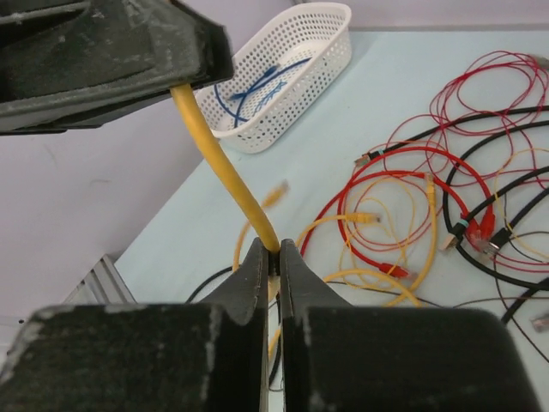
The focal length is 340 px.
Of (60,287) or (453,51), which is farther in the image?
(60,287)

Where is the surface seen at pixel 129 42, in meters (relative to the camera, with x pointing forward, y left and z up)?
(0.085, 0.038, 0.043)

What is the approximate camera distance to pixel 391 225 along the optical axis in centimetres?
42.9

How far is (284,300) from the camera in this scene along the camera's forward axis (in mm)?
81

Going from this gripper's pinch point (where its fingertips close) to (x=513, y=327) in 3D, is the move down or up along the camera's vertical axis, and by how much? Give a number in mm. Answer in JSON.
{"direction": "down", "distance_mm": 95}

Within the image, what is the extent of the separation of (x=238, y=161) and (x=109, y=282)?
349mm

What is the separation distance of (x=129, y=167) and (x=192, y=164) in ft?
0.459

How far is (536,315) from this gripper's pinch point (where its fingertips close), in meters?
0.298

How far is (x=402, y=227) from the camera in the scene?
0.419 m

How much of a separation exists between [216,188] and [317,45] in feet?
1.267

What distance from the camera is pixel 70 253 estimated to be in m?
0.671

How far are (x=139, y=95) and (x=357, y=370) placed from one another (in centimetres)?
9.2

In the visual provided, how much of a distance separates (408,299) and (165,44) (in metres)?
0.363

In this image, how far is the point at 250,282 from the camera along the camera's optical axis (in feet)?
0.306

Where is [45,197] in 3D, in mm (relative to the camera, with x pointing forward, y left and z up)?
(608, 426, 19)

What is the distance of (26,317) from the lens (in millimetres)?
642

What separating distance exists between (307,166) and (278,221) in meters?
0.108

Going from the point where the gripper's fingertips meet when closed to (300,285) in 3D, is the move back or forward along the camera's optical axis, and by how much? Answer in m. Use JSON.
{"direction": "back", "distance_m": 0.058}

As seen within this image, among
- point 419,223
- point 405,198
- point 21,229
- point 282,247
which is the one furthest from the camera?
point 21,229

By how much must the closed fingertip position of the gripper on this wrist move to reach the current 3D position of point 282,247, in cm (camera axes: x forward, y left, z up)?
(-2.2, -0.3, 0.2)

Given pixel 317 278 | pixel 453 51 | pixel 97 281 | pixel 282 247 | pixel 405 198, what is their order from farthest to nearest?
pixel 97 281
pixel 453 51
pixel 405 198
pixel 282 247
pixel 317 278

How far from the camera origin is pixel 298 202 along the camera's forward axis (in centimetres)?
52.8

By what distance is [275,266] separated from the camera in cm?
10.7

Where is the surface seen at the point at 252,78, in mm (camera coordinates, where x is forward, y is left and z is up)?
(762, 58, 295)

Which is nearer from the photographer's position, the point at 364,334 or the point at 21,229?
the point at 364,334

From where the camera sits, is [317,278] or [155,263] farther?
[155,263]

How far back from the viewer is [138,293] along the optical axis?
1.968 feet
